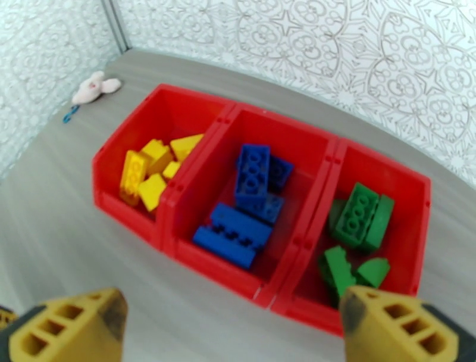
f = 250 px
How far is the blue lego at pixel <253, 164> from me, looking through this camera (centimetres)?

26.8 centimetres

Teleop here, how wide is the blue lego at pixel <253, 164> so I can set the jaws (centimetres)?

3.3 centimetres

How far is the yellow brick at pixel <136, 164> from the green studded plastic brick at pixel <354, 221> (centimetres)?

25.6 centimetres

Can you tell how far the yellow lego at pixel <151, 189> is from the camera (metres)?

0.279 metres

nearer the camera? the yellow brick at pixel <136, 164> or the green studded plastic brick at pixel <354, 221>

the green studded plastic brick

